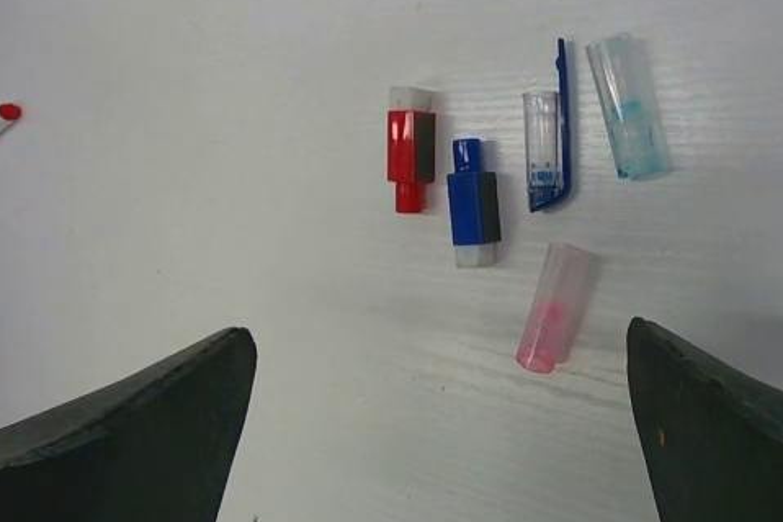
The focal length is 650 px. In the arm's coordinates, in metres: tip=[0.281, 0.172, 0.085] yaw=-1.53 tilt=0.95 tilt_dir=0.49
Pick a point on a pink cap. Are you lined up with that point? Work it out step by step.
Pink cap: at (568, 275)
Spot straight below the gripper: (535, 311)
Error right in the image ≈ 0.010 m
Error up in the image ≈ 0.011 m
Image right, in the arm's axes = (cos(yaw), sin(yaw)) = (cos(-1.53), sin(-1.53)) = (0.041, -0.999)
Image up, in the arm's axes = (-sin(yaw), cos(yaw)) = (0.999, 0.041)
Move = error right · image right + error up · image up = 0.010 · (0.041, -0.999) + 0.011 · (0.999, 0.041) = (0.011, -0.010) m
Goal = tip + move = (0.281, 0.172) + (0.011, -0.010) = (0.292, 0.162) m
Length of the move = √(0.011² + (-0.010)²) = 0.015 m
Lined up (within 0.02 m)? 0.015 < 0.02, so yes
